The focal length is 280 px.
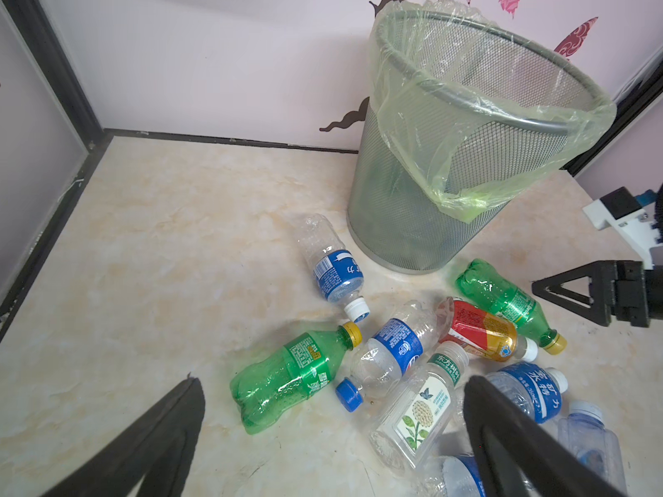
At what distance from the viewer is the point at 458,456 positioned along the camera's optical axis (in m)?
0.307

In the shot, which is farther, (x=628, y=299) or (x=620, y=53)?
(x=620, y=53)

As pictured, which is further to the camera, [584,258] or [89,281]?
[584,258]

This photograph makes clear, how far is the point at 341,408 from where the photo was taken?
0.347 meters

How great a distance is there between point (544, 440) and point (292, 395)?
26.9 centimetres

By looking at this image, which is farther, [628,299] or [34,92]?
[34,92]

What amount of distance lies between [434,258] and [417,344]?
0.137 metres

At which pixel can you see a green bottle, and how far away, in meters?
[294, 378], 0.302 meters

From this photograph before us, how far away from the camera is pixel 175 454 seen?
3.36 inches

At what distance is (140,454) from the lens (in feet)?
0.230

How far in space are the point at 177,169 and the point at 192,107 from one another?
13.4cm

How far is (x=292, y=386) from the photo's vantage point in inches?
11.83

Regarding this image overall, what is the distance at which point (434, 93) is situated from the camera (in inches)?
9.41

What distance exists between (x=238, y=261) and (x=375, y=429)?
0.279 metres

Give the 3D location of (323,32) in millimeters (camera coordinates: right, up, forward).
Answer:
(-15, 363, 484)

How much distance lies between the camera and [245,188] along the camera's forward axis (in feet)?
1.691

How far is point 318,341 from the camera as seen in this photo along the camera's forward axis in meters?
0.327

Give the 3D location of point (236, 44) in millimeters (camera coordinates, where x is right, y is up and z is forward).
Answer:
(-167, 338, 477)
